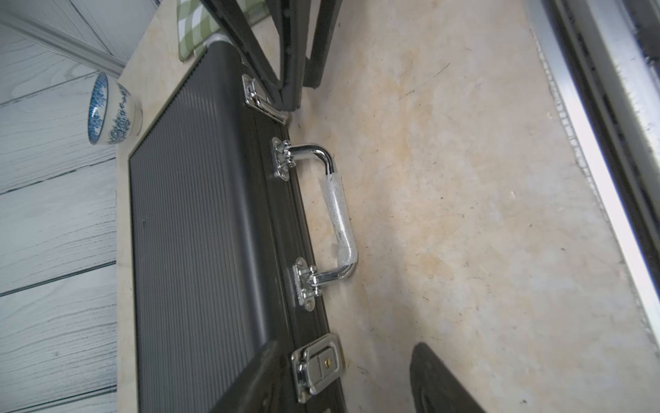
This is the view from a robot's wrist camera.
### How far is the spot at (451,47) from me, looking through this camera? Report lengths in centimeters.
15.0cm

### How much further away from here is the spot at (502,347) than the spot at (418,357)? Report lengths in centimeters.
3.9cm

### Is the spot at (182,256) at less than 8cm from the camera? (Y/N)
N

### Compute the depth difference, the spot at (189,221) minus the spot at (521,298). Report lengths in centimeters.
6.4cm

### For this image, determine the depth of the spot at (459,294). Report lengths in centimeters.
13.6cm

